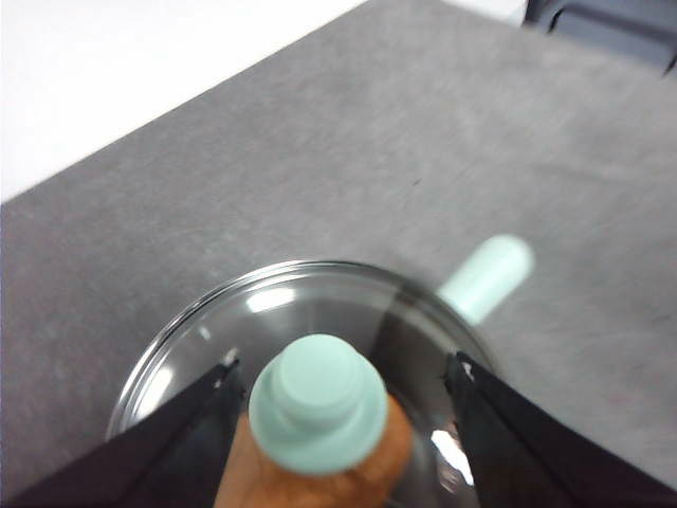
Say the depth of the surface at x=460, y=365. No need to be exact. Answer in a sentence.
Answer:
The distance from the camera to the surface at x=460, y=365 is 109 millimetres.
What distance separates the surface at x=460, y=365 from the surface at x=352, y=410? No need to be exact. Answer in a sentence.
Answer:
In the real scene, the surface at x=460, y=365 and the surface at x=352, y=410 are separated by 63 millimetres, point to point.
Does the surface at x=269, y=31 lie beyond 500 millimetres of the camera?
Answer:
Yes.
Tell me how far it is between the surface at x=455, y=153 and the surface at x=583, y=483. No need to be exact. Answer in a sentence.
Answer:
From the surface at x=455, y=153 to the surface at x=583, y=483 it is 476 millimetres.
